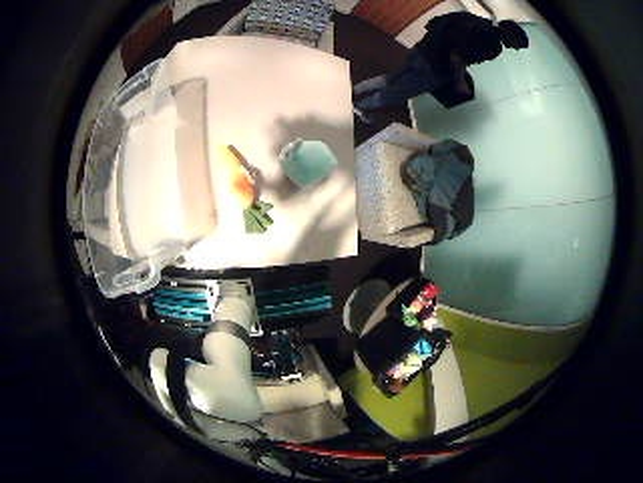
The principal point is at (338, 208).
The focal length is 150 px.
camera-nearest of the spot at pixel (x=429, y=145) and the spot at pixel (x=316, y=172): The spot at pixel (x=316, y=172).
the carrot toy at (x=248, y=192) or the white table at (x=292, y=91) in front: The carrot toy.
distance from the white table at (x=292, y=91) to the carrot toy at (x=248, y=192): 35.2 cm.
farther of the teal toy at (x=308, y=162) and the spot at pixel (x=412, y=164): The spot at pixel (x=412, y=164).
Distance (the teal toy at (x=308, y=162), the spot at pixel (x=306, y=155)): 1.4 cm.
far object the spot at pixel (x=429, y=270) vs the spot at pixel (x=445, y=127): The spot at pixel (x=429, y=270).
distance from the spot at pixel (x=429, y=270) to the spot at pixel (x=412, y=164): 179.5 cm.
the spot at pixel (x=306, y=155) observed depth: 31.1 cm.
